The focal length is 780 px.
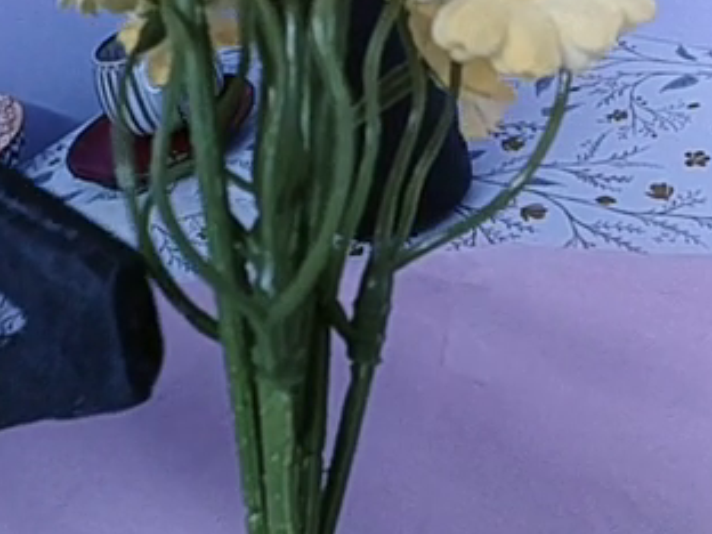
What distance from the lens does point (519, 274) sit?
38.6 cm

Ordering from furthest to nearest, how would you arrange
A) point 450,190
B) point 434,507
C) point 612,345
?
1. point 450,190
2. point 612,345
3. point 434,507

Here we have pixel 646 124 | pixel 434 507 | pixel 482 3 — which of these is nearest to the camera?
pixel 482 3

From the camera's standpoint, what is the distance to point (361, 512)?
30.1 cm

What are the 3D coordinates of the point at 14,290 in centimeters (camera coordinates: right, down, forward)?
(-3.6, 0.3, 7.6)

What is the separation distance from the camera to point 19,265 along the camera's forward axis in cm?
7.4

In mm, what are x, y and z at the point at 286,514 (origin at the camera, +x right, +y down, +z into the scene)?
(-6, 23, 69)

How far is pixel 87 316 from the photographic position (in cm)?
7.2

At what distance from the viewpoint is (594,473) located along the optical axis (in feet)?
0.950

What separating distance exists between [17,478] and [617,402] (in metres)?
0.285

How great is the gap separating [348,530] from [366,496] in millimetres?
17

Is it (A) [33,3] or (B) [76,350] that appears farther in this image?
(A) [33,3]

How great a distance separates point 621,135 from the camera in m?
0.463

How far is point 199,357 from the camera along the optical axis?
0.394 metres

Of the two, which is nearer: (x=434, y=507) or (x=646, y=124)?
(x=434, y=507)

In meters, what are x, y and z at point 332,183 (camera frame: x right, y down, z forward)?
(-0.002, -0.007, 0.065)

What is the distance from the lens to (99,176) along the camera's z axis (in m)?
0.558

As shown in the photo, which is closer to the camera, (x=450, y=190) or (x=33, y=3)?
(x=450, y=190)

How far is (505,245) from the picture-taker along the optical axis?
406 mm

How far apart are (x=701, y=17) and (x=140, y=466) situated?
0.477 meters

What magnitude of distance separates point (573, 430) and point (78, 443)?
0.767ft

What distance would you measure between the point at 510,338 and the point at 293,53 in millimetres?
307

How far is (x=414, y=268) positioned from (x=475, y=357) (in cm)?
7.3
